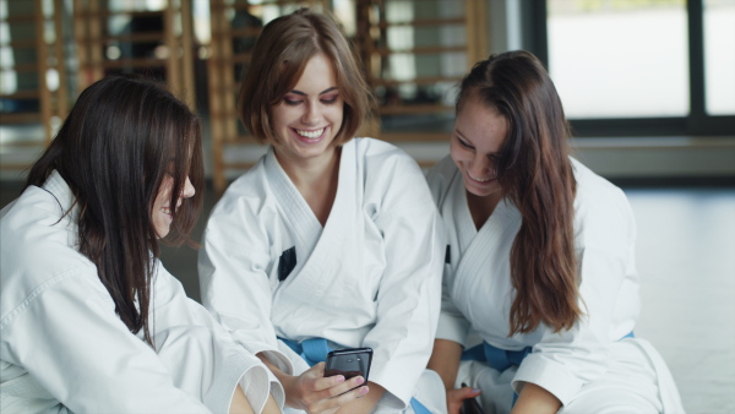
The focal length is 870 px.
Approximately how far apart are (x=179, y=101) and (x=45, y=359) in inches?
20.9

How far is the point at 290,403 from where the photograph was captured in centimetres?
189

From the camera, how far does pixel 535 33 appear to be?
6547mm

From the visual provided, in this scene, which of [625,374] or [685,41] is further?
[685,41]

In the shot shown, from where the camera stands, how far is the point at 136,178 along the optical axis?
5.03 feet

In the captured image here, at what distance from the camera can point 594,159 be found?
5996mm

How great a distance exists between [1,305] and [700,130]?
5.66m

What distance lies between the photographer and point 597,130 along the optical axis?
6574mm

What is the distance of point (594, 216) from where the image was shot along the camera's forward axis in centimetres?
200

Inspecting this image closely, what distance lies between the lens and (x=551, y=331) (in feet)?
6.46

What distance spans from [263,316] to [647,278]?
7.38 feet

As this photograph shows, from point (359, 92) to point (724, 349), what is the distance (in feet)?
5.17

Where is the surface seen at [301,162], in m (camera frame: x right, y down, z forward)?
(-0.16, -0.11, 2.19)

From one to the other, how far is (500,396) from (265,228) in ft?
2.36

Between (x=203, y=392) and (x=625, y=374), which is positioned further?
(x=625, y=374)

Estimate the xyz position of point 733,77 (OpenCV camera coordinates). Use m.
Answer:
(2.58, -0.91, 6.16)

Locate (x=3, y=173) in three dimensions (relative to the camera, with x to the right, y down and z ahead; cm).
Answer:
(-316, -29, 757)

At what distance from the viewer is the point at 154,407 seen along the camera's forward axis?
141 cm

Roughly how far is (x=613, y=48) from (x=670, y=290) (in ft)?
11.2

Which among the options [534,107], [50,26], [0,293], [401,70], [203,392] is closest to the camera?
[0,293]

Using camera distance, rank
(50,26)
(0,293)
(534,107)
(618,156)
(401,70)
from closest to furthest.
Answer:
(0,293) < (534,107) < (618,156) < (401,70) < (50,26)

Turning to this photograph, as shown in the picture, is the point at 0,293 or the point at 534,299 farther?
the point at 534,299

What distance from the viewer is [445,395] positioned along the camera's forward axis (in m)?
2.16
